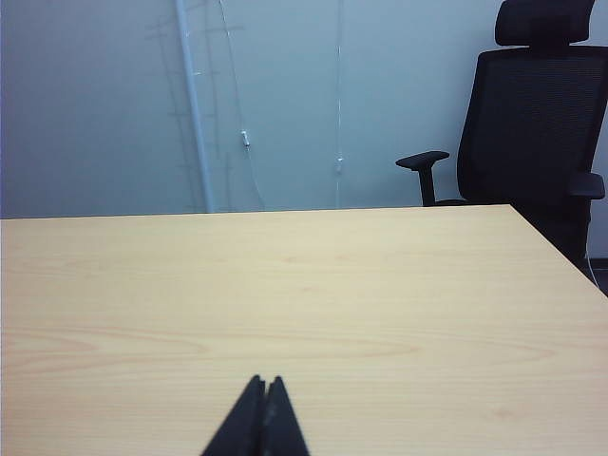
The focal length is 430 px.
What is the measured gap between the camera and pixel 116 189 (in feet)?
6.518

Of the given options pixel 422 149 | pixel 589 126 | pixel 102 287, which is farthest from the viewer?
pixel 422 149

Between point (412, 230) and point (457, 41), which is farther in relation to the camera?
point (457, 41)

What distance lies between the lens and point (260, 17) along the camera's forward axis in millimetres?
1663

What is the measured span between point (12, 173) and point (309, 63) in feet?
4.731

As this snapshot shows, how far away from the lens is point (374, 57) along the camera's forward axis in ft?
5.524

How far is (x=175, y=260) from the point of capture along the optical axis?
590mm

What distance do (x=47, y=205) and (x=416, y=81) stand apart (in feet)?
5.728

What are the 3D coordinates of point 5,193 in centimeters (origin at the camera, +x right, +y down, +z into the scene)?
(-142.3, -15.6, 202.8)

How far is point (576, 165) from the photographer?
1.336m

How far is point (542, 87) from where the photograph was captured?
4.621ft

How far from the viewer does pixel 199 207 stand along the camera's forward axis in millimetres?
1992

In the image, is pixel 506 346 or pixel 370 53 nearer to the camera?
pixel 506 346

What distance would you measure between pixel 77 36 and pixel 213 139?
655 mm

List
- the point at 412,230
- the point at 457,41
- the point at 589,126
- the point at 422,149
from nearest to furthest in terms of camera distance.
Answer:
the point at 412,230 → the point at 589,126 → the point at 457,41 → the point at 422,149

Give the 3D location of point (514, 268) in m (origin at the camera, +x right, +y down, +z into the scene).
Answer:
(0.241, 0.049, 0.511)

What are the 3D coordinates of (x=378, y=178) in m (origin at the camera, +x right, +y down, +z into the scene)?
(0.297, -0.208, 1.853)

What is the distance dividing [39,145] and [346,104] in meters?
1.364

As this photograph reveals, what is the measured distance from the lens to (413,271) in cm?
51.9

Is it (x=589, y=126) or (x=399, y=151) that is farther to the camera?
(x=399, y=151)

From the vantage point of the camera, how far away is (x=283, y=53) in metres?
1.712

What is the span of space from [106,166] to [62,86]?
0.365 m

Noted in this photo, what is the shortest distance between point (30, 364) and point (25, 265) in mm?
255
